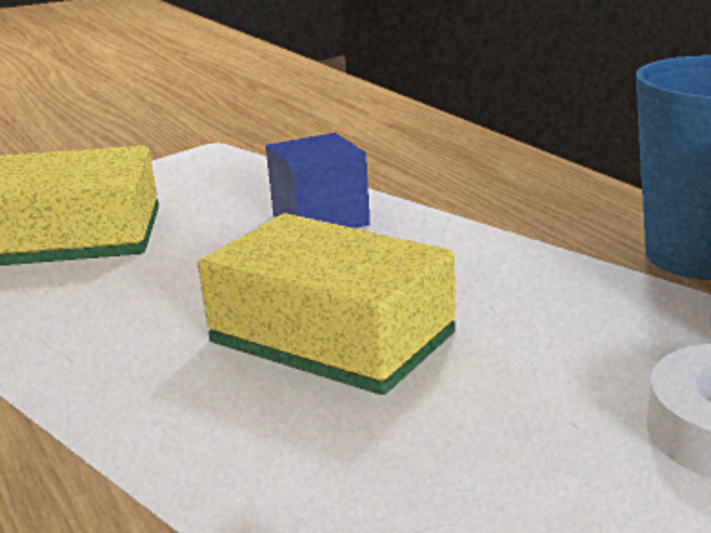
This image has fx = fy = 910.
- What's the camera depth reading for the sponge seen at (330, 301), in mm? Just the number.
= 356
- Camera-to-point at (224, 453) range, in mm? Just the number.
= 333
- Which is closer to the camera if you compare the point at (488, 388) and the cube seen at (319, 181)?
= point at (488, 388)
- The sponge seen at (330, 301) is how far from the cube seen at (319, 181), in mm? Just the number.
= 154
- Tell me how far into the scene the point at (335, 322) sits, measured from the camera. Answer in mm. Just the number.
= 359
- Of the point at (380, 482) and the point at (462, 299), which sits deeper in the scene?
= point at (462, 299)
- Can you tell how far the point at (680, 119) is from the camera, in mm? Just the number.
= 402
